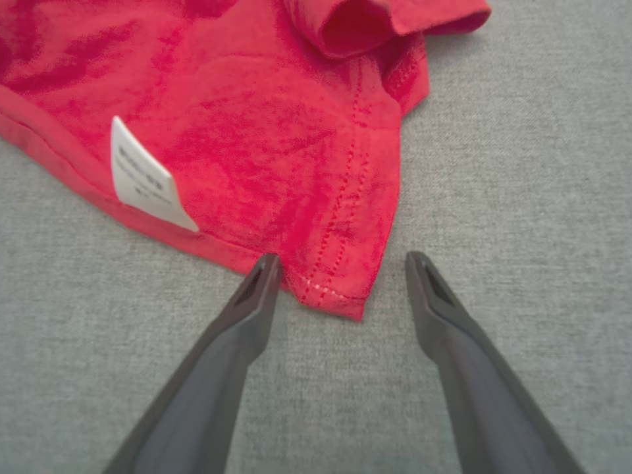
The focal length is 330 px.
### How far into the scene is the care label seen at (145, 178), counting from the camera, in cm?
8.5 centimetres.

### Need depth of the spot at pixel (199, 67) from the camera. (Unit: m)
0.124 metres.

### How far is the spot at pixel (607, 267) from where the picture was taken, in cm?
9.2 centimetres.

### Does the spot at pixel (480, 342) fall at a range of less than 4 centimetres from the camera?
Nope.

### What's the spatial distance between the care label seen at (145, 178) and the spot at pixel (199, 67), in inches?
2.5 inches.

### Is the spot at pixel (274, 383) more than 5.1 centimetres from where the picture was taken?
Yep.

